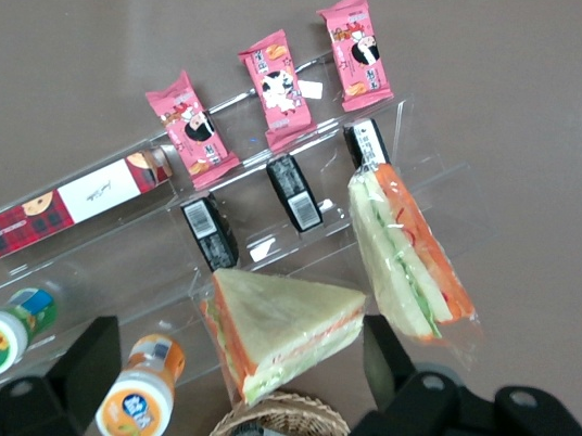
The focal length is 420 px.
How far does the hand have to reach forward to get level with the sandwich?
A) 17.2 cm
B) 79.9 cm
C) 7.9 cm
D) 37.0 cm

A

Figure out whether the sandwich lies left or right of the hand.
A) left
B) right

B

